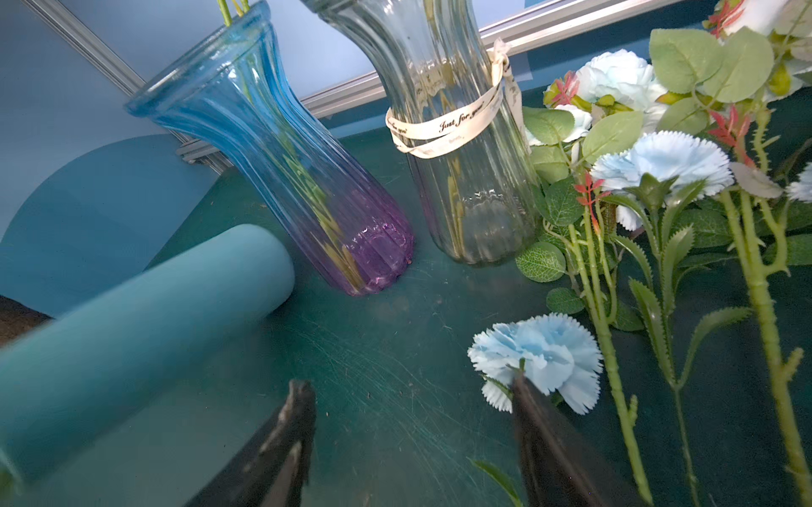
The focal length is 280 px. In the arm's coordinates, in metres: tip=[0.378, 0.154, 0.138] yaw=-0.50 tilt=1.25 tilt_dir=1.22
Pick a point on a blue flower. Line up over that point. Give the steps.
Blue flower: pixel (556, 347)
Where the gripper would land: (488, 461)
Gap right in the image ~ 0.055 m
Gap up in the image ~ 0.038 m
Image right, in the arm's axes = (cos(yaw), sin(yaw)) = (cos(-0.50), sin(-0.50)) = (0.878, -0.479)
Image up, in the arm's axes = (-sin(yaw), cos(yaw)) = (0.479, 0.878)
Move = gap right * image right + gap up * image up = 0.055 * (0.878, -0.479) + 0.038 * (0.479, 0.878) = (0.066, 0.007) m
New position = tip + move = (0.378, 0.154) + (0.066, 0.007) = (0.444, 0.161) m
Length of the move = sqrt(0.066**2 + 0.007**2) = 0.066 m
Lined up before the move (within 0.02 m)? 0.066 >= 0.02, so no
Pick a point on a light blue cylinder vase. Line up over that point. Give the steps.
Light blue cylinder vase: pixel (89, 366)
Where the gripper would land: (488, 461)
Gap right in the image ~ -0.248 m
Gap up in the image ~ 0.046 m
Image right, in the arm's axes = (cos(yaw), sin(yaw)) = (cos(-0.50), sin(-0.50)) = (0.878, -0.479)
Image up, in the arm's axes = (-sin(yaw), cos(yaw)) = (0.479, 0.878)
Move = gap right * image right + gap up * image up = -0.248 * (0.878, -0.479) + 0.046 * (0.479, 0.878) = (-0.196, 0.159) m
New position = tip + move = (0.378, 0.154) + (-0.196, 0.159) = (0.182, 0.313) m
Length of the move = sqrt((-0.196)**2 + 0.159**2) = 0.252 m
Lined up before the move (within 0.02 m)? 0.252 >= 0.02, so no
